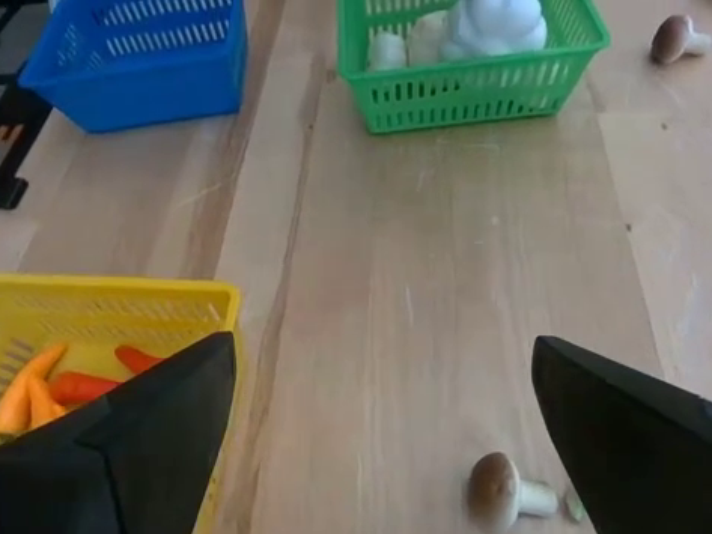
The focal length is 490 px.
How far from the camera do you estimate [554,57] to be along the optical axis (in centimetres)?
27.6

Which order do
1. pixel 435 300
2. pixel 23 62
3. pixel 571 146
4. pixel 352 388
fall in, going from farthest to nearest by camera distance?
1. pixel 23 62
2. pixel 571 146
3. pixel 435 300
4. pixel 352 388

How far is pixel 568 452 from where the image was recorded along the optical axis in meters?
0.093

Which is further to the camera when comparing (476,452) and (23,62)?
(23,62)

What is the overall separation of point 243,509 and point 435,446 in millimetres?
93

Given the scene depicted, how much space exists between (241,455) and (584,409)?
0.185 metres

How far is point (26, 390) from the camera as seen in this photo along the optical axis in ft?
0.810

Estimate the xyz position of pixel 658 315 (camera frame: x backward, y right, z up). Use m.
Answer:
(-0.243, 0.150, -0.024)

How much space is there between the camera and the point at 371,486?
0.218 metres

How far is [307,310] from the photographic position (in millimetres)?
269

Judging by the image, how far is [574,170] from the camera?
0.297 meters

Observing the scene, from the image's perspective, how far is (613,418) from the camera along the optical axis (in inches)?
3.17

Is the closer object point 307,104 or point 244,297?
point 244,297

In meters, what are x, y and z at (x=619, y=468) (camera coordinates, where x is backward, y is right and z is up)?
(-0.080, 0.043, -0.033)

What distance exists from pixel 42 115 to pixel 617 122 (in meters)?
0.438

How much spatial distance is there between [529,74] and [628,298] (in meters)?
0.139

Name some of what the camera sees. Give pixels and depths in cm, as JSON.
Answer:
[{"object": "brown mushroom", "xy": [500, 486], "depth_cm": 19.0}]

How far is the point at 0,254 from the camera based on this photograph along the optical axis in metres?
0.320
